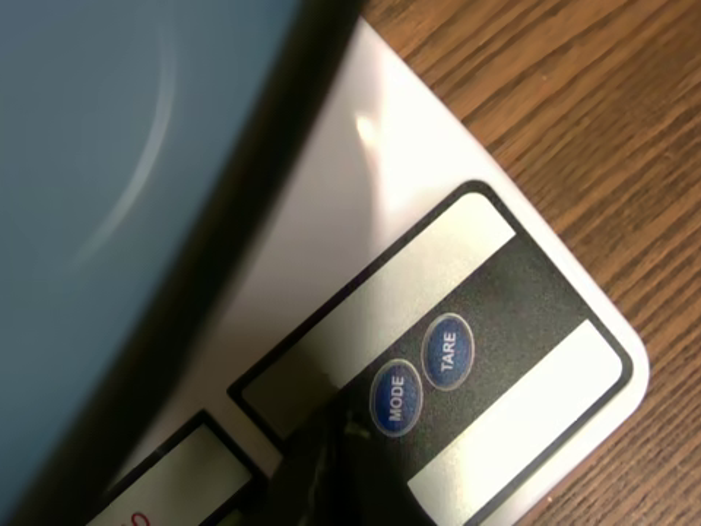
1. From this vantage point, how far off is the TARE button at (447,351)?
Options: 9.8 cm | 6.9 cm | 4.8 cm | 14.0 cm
9.8 cm
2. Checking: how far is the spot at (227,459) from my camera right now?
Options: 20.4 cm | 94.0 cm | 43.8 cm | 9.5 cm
9.5 cm
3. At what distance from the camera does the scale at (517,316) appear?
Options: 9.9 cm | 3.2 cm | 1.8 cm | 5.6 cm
9.9 cm
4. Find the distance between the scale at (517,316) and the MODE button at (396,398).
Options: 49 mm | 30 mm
30 mm
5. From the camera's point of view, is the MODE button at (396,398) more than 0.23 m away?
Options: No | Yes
No
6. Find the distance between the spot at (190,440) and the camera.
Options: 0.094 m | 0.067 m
0.094 m
